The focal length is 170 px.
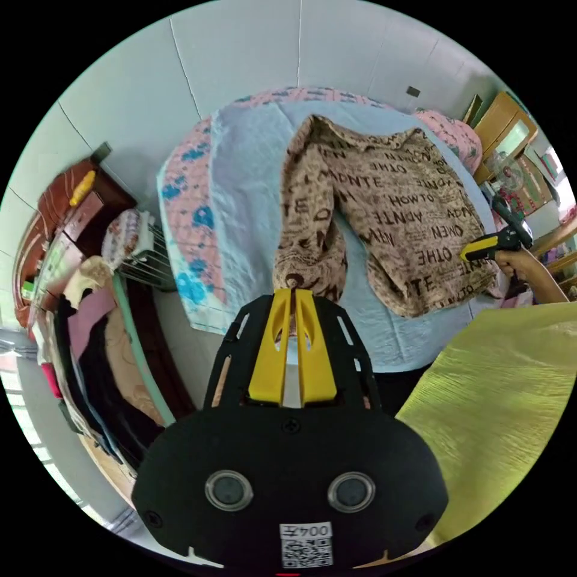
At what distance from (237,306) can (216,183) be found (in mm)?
359

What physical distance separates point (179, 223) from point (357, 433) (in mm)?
561

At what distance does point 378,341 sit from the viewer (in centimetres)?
35.4

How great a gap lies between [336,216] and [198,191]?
0.42 metres

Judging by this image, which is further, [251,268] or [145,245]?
[145,245]

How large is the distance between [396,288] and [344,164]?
39.7 centimetres

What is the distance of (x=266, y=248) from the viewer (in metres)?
0.39

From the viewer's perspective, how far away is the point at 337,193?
1.241ft

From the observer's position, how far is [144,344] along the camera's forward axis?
3.514ft

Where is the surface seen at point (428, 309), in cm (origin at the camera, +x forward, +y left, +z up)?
(35.3, -36.0, -4.2)

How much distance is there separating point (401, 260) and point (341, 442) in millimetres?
450

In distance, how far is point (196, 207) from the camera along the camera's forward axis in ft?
1.37

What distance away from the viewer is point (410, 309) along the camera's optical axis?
0.31m

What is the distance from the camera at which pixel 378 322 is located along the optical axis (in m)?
0.36

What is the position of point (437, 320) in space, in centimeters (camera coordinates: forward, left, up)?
(35.8, -40.3, -7.6)

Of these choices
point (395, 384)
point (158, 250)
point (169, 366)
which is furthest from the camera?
point (169, 366)

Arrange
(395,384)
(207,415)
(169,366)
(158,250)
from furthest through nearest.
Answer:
(169,366) → (158,250) → (395,384) → (207,415)

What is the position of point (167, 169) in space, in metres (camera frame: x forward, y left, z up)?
(0.456, 0.484, 0.487)

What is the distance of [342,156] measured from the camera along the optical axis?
0.43 m

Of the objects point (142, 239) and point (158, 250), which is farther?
point (158, 250)

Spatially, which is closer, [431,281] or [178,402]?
[431,281]

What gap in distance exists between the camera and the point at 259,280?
0.37m

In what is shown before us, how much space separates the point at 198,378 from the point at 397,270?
1656mm
